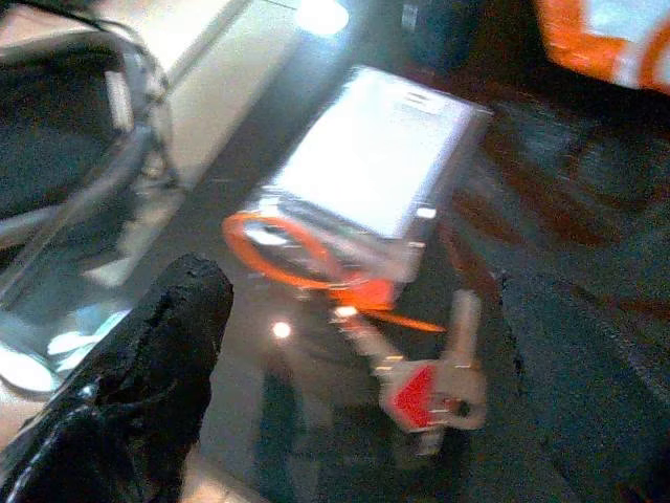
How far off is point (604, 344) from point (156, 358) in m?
0.07

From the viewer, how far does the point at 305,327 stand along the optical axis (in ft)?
0.52

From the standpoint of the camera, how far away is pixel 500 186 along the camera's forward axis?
0.584 feet

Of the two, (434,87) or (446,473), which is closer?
(446,473)

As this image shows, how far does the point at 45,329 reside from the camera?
0.17m

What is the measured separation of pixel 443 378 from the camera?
0.14 metres

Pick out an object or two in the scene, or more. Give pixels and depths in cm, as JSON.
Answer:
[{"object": "keys", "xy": [434, 383], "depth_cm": 14.0}, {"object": "small white card", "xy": [378, 169], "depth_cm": 17.2}]

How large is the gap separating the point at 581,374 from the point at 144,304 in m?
0.08

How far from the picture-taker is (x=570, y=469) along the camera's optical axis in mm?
72

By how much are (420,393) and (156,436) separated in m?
0.10

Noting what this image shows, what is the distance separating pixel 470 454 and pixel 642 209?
0.12 meters

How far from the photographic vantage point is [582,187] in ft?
0.58

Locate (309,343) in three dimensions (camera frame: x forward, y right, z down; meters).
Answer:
(0.157, -0.009, 0.035)

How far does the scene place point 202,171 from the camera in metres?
0.19

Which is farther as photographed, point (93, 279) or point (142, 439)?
point (93, 279)

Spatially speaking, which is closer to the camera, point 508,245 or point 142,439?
point 142,439

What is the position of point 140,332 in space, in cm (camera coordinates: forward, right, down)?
(6.8, -3.1, 1.4)

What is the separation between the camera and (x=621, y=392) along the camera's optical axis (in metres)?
0.07
